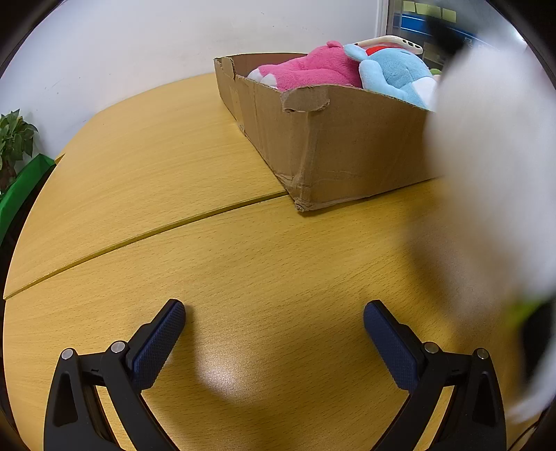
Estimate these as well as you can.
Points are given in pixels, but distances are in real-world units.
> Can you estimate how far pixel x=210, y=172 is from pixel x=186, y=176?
roughly 2.6 cm
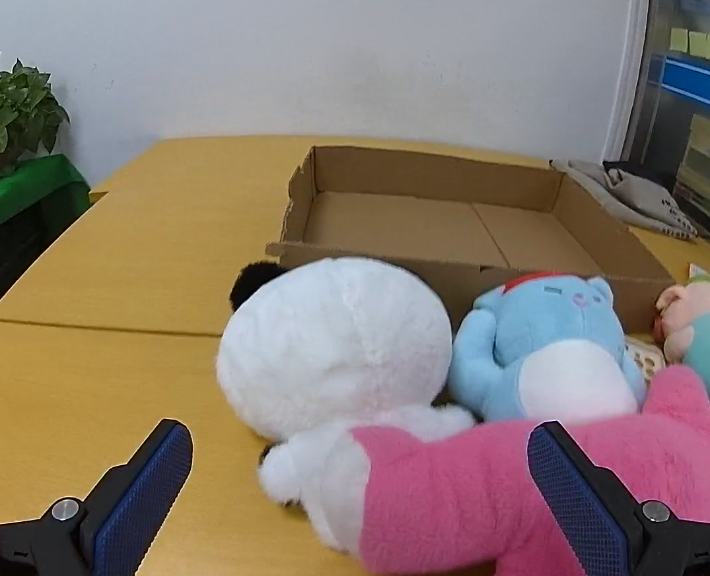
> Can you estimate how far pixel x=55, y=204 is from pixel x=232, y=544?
roughly 133.3 cm
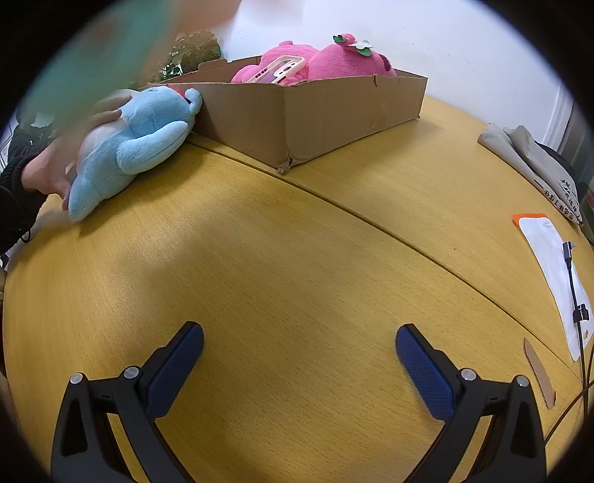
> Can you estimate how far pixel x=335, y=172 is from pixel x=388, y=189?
roughly 5.4 cm
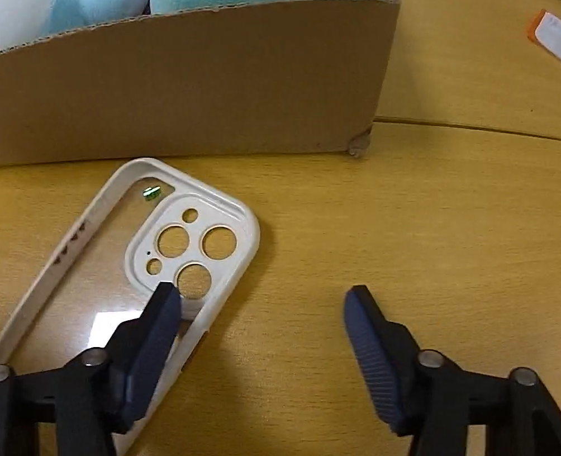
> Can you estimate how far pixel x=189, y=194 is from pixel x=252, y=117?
roughly 4.6 cm
